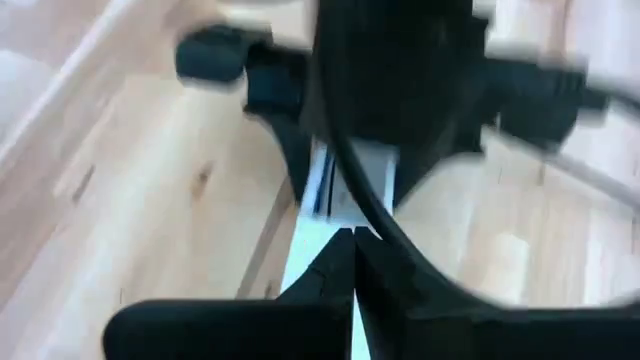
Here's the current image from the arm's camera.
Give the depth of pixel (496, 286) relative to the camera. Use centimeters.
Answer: It's roughly 21.7 cm from the lens.
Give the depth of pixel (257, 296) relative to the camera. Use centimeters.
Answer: It's roughly 19.9 cm from the lens.
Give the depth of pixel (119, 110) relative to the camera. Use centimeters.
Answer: It's roughly 22.4 cm from the lens.
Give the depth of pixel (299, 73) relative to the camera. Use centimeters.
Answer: It's roughly 14.9 cm from the lens.
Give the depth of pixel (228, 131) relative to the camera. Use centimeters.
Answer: It's roughly 22.8 cm from the lens.
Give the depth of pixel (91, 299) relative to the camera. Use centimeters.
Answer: It's roughly 18.9 cm from the lens.
